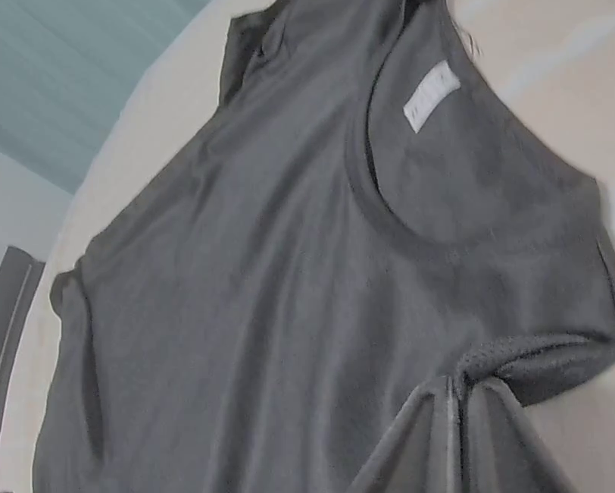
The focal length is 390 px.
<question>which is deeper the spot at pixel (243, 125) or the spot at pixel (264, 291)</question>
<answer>the spot at pixel (243, 125)</answer>
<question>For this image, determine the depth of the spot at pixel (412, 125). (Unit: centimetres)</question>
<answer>about 17.1 cm</answer>
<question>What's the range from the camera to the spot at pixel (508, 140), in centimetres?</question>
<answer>about 12.7 cm</answer>
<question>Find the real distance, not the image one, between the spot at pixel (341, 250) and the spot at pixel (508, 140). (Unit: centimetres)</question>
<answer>about 8.4 cm</answer>
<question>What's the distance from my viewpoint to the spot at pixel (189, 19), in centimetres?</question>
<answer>about 157.5 cm</answer>
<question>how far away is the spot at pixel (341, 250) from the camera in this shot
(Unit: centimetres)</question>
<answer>about 17.3 cm</answer>
